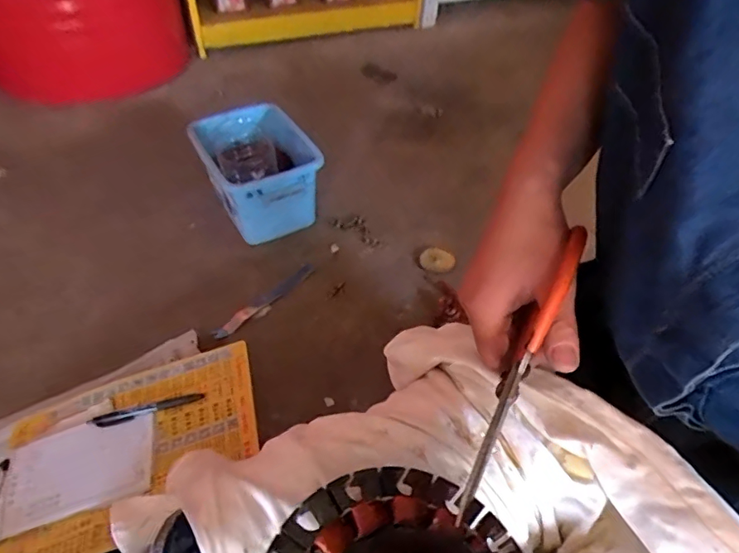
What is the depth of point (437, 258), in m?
0.938
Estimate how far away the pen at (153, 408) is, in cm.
60.7
